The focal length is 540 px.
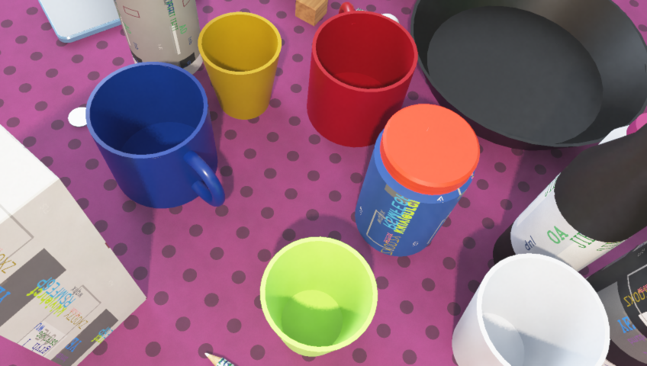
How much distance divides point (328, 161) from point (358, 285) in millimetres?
147

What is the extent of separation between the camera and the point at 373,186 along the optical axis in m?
0.386

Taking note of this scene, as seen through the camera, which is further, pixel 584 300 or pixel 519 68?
pixel 519 68

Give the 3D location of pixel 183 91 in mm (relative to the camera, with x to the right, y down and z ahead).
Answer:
(-117, -77, 447)

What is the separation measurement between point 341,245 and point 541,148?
23.3 centimetres

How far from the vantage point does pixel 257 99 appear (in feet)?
1.571

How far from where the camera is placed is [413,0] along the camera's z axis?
602 millimetres

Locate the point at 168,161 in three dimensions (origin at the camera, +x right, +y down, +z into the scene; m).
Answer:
(-0.114, -0.016, 0.396)

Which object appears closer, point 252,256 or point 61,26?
point 252,256

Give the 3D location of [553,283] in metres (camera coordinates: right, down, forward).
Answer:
(0.160, 0.070, 0.372)

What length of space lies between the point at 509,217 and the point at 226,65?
295 millimetres

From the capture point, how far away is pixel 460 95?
537 millimetres

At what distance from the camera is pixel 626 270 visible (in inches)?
13.37

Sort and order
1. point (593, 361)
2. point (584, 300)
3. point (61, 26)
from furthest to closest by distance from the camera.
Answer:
1. point (61, 26)
2. point (584, 300)
3. point (593, 361)

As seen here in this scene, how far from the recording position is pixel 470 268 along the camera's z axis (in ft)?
1.491

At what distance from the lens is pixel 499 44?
0.575 m

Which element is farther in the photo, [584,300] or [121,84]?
[121,84]

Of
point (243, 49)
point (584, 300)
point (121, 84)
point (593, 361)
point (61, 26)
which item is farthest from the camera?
point (61, 26)

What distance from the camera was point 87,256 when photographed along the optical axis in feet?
1.016

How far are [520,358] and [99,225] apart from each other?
0.356m

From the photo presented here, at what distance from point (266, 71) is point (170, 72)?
77mm

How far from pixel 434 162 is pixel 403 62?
16.2cm

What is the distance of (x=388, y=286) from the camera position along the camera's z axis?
1.446ft
